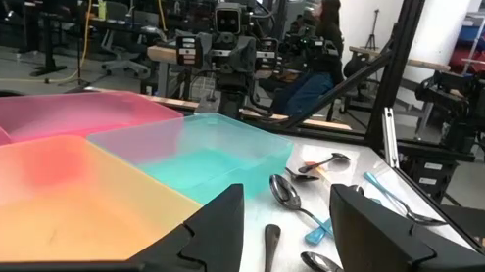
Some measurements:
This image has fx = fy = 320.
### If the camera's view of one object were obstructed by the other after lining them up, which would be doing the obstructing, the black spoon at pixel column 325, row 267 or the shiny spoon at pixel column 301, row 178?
the black spoon

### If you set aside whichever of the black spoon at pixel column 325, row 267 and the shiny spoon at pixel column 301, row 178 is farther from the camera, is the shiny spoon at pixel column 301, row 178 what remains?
no

